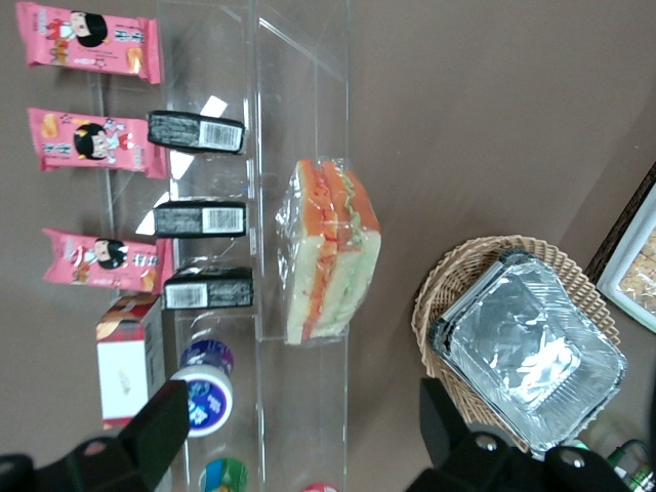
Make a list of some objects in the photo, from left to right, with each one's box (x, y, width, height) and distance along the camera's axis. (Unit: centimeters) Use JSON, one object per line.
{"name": "pink snack packet", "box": [16, 2, 145, 82], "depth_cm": 34.8}
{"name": "pink snack packet", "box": [28, 109, 140, 69], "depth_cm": 36.3}
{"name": "pink snack packet", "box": [43, 229, 130, 65], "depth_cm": 38.1}
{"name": "clear acrylic display stand", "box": [89, 0, 262, 492], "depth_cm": 44.5}
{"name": "white red box", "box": [96, 294, 69, 134], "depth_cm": 35.7}
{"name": "small black package", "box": [148, 111, 97, 43], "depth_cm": 30.9}
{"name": "small black package", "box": [154, 199, 93, 40], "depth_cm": 32.1}
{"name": "small black package", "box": [163, 266, 90, 44], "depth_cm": 32.9}
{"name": "wrapped sandwich", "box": [278, 160, 102, 184], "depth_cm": 23.6}
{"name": "wicker basket", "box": [412, 236, 208, 215], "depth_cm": 48.7}
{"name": "foil food container", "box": [429, 249, 198, 206], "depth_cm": 49.5}
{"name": "white tray", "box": [598, 187, 58, 145], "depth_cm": 52.8}

